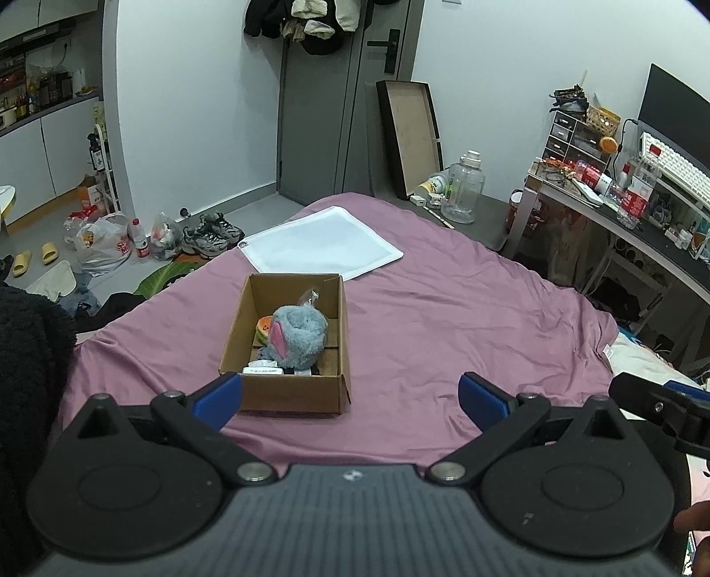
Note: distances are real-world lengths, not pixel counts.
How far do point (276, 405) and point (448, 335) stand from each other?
314 millimetres

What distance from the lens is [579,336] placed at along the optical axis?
0.592 metres

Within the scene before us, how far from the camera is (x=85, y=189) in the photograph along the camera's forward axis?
4.411ft

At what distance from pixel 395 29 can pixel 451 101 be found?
1.337 feet

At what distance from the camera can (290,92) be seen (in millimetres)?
1533

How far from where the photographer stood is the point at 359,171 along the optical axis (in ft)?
5.055

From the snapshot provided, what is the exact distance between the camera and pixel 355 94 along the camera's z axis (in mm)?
1331

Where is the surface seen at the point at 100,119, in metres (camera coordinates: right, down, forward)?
(-1.249, -0.877, 1.098)

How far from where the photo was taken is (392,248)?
0.753 meters

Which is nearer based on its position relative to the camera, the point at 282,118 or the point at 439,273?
the point at 439,273

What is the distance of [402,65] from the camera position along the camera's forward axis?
3.647 feet

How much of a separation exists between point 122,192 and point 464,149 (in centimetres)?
153.9

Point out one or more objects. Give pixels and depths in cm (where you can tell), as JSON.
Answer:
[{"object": "grey plush toy", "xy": [297, 335], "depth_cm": 43.0}, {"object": "small orange soft toy", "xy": [264, 327]}, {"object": "cardboard box", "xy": [284, 391], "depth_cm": 38.2}, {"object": "white packet", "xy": [264, 369], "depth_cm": 39.2}, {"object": "purple bed sheet", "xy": [466, 320], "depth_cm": 59.5}, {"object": "flat white bag", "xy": [322, 244], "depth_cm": 73.5}]

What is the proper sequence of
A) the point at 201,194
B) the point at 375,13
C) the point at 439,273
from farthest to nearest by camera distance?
the point at 201,194, the point at 375,13, the point at 439,273

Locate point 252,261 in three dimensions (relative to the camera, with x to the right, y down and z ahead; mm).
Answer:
(-210, -73, 671)

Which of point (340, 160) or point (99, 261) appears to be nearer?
point (99, 261)

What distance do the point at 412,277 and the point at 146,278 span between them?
116.4 centimetres

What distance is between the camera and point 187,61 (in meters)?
1.045
